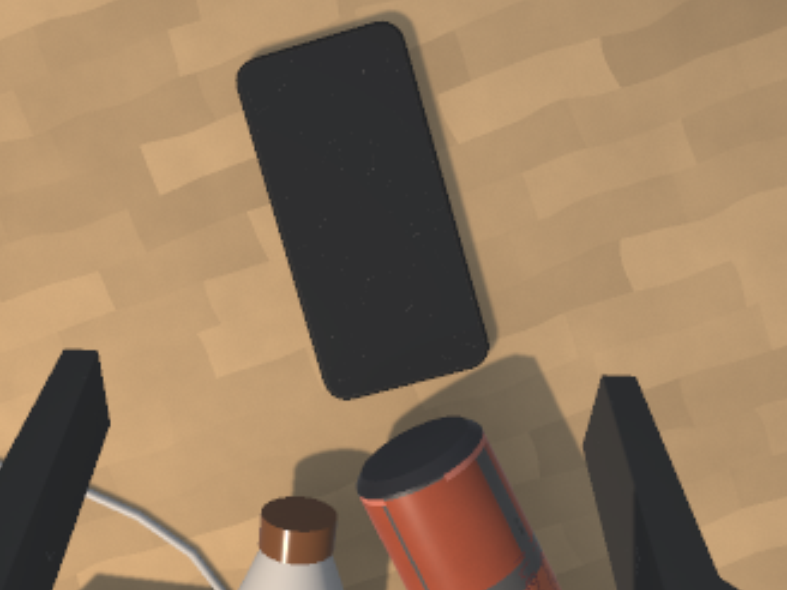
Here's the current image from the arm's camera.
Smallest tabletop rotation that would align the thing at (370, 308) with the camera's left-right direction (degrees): 74
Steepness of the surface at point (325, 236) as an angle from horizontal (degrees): 0
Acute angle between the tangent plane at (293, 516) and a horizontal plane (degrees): 90
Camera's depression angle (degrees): 78
